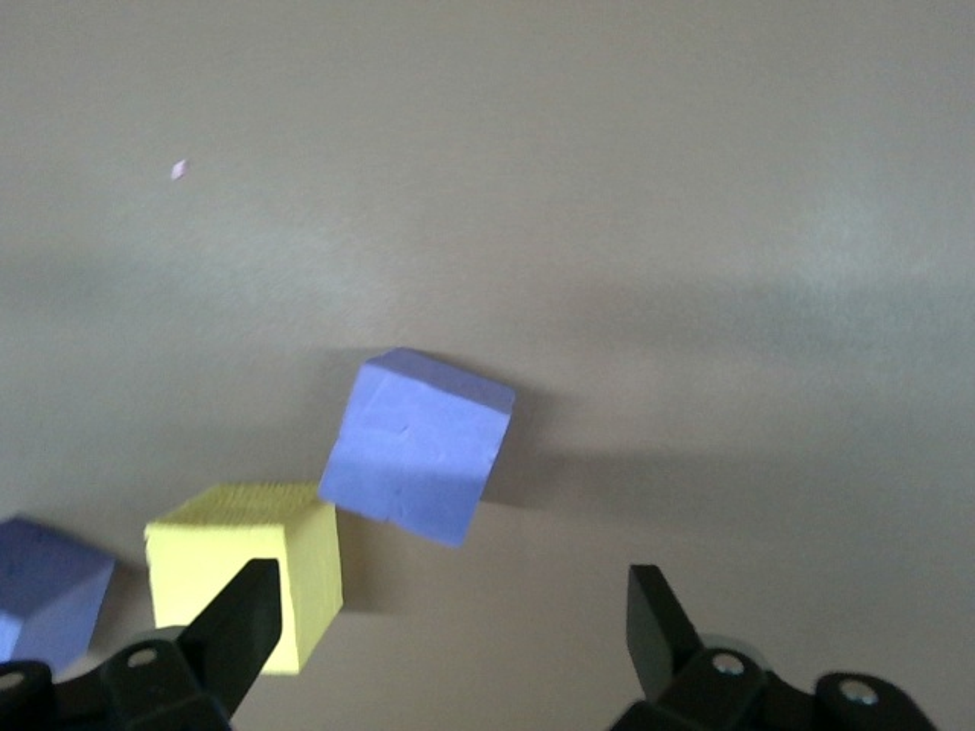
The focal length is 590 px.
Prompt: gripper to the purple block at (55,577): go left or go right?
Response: left

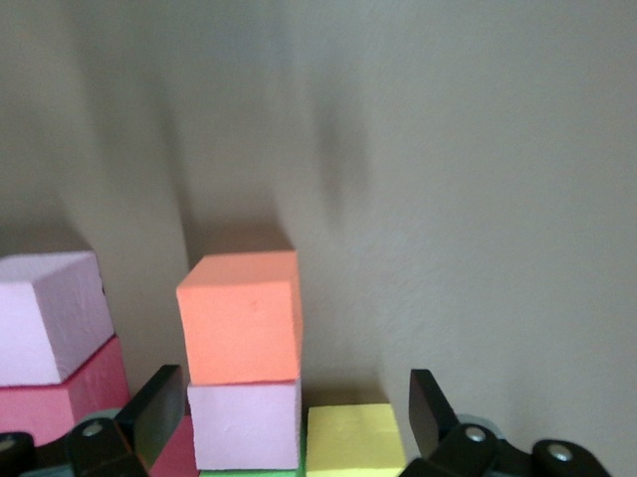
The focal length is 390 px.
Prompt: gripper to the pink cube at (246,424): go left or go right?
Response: left

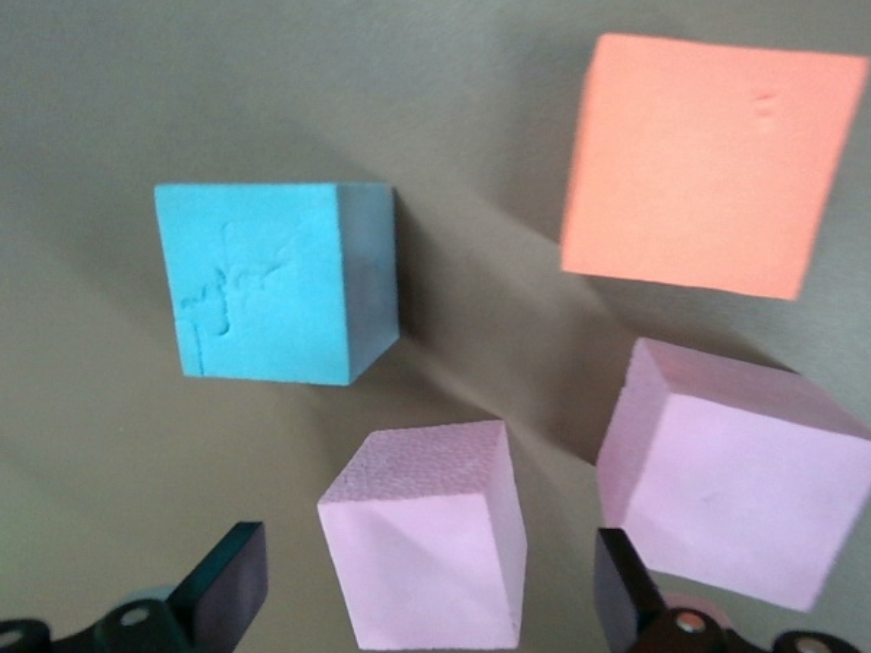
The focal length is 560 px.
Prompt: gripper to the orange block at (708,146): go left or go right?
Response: right

